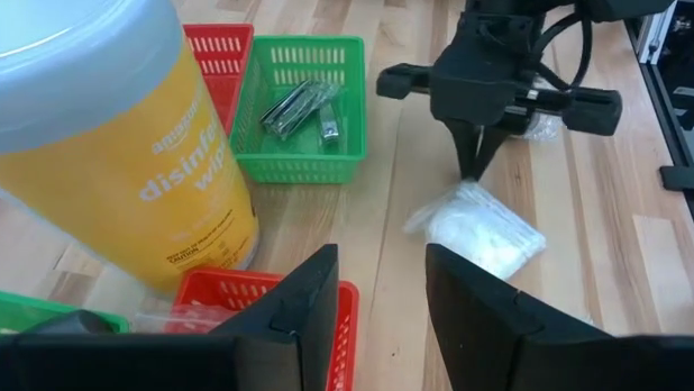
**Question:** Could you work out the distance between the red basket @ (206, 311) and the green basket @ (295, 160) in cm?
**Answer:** The real-world distance between the red basket @ (206, 311) and the green basket @ (295, 160) is approximately 12.7cm.

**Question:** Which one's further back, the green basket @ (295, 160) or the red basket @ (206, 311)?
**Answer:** Comparing the green basket @ (295, 160) with the red basket @ (206, 311), the object at greater depth is the green basket.

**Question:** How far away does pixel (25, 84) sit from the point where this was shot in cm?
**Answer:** Judging by eye, pixel (25, 84) is 11.1cm from the camera.

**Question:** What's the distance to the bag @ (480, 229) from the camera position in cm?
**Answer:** From the lens, the bag @ (480, 229) is about 29.1cm away.

